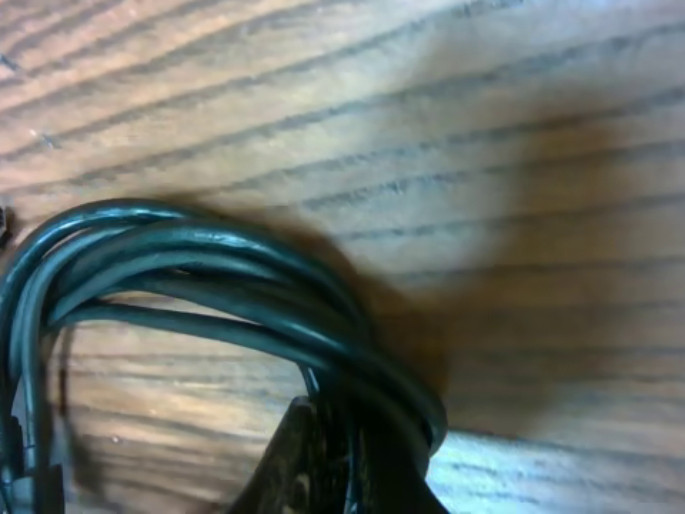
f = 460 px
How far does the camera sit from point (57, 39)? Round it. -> 10 cm
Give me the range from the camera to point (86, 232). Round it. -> 11 cm
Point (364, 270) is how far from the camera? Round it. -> 9 cm
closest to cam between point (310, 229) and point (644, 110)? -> Point (644, 110)
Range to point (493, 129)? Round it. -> 8 cm
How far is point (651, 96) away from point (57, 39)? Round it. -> 12 cm
